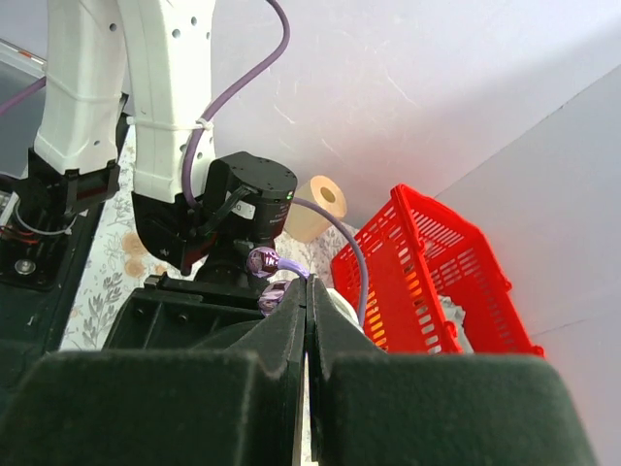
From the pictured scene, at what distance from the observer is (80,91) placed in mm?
348

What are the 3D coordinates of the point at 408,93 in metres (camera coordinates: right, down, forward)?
(0.196, -0.289, 0.765)

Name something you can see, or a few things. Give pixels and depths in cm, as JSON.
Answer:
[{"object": "earbud", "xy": [263, 260], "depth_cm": 14.9}]

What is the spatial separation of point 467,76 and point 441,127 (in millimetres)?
122

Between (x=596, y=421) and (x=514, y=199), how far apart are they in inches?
17.96

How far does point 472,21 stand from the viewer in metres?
0.662

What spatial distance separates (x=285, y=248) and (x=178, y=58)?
20.79 inches

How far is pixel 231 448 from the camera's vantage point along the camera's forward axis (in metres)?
0.032

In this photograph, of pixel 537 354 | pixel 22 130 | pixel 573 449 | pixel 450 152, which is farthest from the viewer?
pixel 450 152

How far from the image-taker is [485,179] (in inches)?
36.60

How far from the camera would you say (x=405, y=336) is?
622mm

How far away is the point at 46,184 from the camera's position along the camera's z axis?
40.3 centimetres

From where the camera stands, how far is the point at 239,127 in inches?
31.16

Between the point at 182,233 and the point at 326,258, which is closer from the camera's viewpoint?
the point at 182,233

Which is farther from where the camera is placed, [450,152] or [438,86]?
[450,152]

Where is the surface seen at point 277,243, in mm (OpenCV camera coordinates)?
(-67, 12, 777)

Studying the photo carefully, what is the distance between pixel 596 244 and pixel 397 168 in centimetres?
43.2

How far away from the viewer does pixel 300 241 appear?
82.5cm
